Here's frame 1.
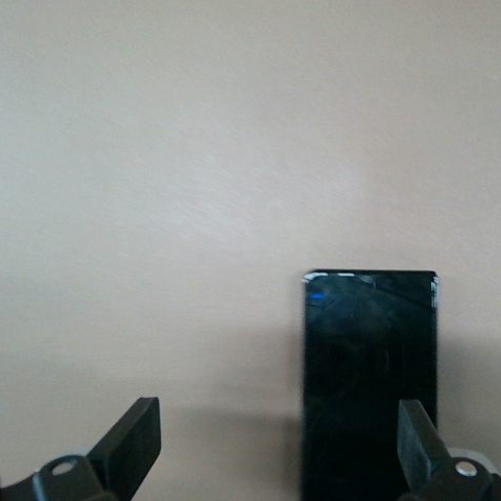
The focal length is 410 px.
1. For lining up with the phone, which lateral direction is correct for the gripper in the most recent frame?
right
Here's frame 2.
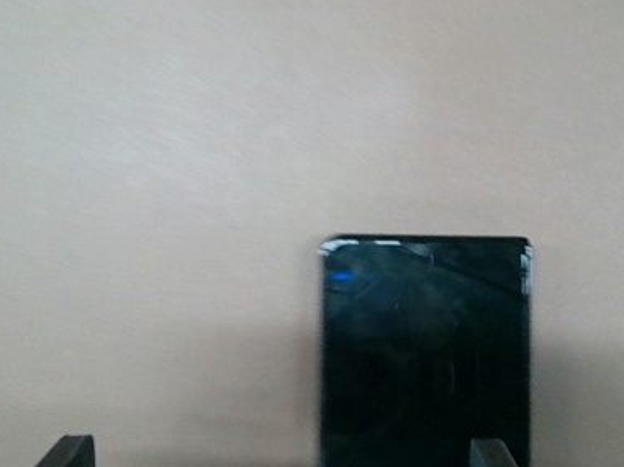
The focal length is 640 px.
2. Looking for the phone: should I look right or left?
right
